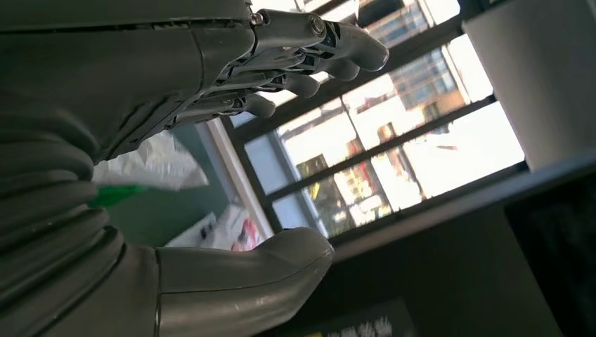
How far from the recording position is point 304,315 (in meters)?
0.268
